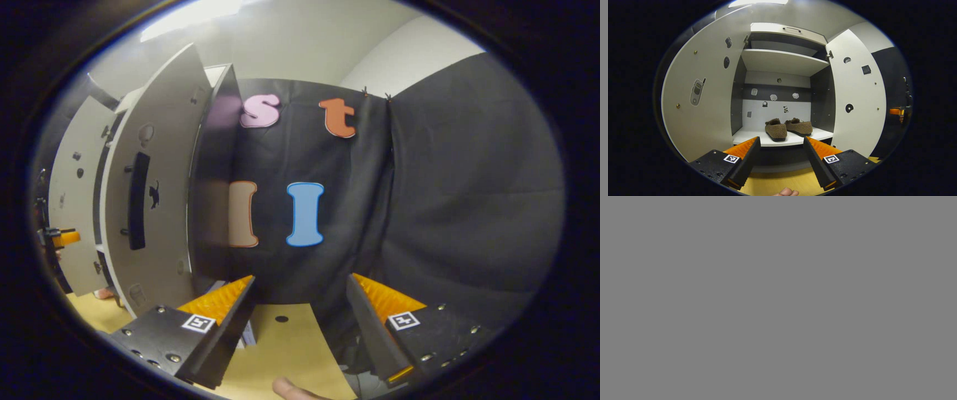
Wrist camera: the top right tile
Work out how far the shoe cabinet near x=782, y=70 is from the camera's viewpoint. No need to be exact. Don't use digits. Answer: Five hundred sixty-six millimetres
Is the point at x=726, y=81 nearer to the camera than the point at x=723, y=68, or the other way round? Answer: The point at x=723, y=68
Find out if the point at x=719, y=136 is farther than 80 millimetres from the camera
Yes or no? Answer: Yes
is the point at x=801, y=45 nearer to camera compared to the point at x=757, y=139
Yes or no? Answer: No
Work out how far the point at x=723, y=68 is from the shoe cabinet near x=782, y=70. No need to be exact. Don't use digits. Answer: Four hundred thirty-four millimetres
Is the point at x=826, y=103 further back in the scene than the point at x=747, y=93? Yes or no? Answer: No
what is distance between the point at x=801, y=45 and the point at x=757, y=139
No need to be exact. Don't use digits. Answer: Six hundred eight millimetres
